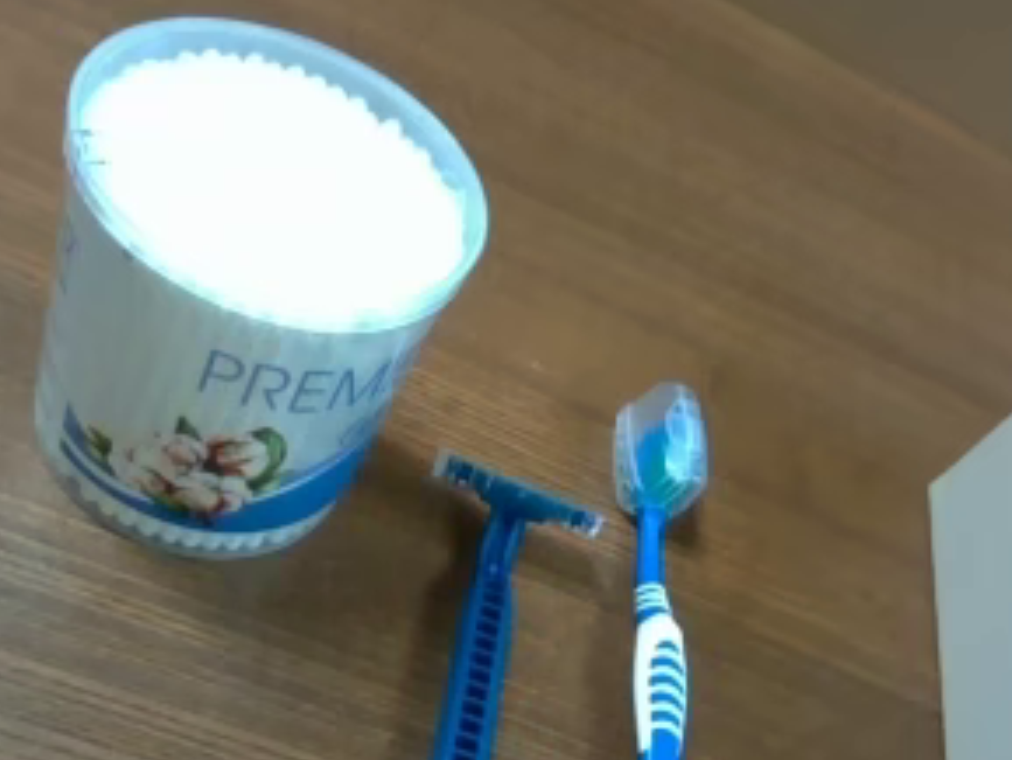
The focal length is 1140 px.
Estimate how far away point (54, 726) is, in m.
0.218
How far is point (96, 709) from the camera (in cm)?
22.4
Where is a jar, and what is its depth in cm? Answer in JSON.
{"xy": [246, 285], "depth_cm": 19.7}
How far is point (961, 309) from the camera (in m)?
0.462
